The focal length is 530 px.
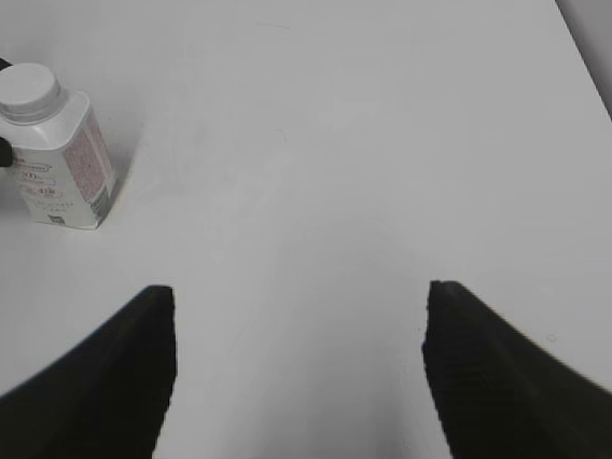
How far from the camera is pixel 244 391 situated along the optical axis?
35.1 centimetres

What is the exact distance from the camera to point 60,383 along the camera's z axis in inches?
3.15

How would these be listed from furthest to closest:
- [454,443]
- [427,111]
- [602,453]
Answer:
[427,111], [454,443], [602,453]

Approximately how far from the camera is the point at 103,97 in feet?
1.627

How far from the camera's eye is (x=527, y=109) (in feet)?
1.681

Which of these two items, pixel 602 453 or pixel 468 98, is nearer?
pixel 602 453

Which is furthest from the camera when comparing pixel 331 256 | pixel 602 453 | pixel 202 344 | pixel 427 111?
pixel 427 111

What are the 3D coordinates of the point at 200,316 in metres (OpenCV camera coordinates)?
(-0.075, 0.062, 0.379)

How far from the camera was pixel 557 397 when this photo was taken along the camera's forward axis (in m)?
0.076

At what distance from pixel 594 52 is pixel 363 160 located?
1.050 ft

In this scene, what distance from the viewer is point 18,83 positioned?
0.335 metres

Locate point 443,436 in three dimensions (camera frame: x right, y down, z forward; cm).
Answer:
(8.7, 13.1, 34.1)

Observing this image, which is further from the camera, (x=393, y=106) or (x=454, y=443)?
(x=393, y=106)

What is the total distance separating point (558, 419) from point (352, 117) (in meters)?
0.446

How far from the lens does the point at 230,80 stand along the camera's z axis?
51.7cm

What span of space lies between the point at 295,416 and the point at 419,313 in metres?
0.116

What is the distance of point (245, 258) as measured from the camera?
16.04 inches

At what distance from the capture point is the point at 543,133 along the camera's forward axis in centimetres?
49.6

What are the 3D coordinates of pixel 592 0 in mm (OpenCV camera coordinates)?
(319, -255, 584)

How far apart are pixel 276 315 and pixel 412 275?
0.108m

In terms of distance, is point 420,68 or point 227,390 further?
point 420,68

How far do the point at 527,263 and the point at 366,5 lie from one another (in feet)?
1.143

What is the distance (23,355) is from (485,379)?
350 millimetres
